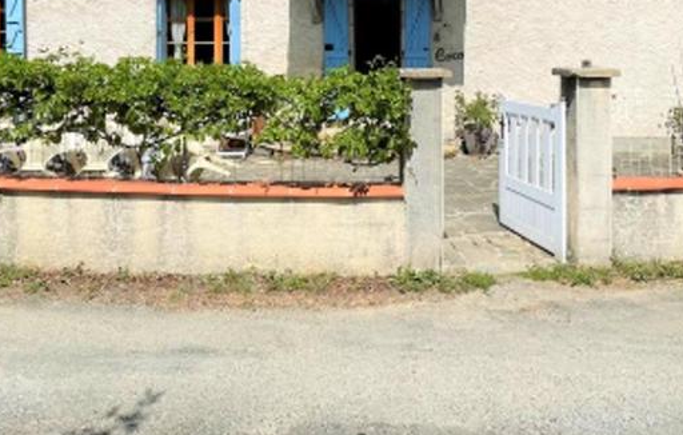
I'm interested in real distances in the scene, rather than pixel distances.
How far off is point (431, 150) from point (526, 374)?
1872 millimetres

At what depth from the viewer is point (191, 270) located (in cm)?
524

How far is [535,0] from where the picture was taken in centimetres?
1023

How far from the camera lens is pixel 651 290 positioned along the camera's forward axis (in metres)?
4.91

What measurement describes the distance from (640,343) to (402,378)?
150 cm

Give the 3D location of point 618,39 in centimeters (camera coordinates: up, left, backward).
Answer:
(279, -434, -1017)

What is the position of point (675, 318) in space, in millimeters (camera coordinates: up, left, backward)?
(-648, -2176, -4395)

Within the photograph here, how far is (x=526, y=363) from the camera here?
3781 mm

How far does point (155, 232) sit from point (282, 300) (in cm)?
115

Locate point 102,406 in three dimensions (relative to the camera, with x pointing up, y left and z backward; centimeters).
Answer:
(-87, 111, -342)

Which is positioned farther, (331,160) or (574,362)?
(331,160)

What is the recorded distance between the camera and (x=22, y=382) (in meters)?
3.71

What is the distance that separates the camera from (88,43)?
11548mm

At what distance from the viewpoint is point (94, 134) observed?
210 inches

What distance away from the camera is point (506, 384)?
3536 millimetres

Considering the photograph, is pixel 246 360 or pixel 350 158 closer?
pixel 246 360

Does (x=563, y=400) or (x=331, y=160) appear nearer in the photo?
(x=563, y=400)

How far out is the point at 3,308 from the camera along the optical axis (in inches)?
190

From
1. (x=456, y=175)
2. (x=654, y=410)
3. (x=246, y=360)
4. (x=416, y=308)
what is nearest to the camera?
(x=654, y=410)

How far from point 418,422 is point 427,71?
268cm

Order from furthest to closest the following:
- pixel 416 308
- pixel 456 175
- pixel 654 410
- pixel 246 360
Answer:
pixel 456 175, pixel 416 308, pixel 246 360, pixel 654 410

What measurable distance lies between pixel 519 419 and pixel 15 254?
3989 mm

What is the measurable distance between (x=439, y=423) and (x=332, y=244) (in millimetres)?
2140
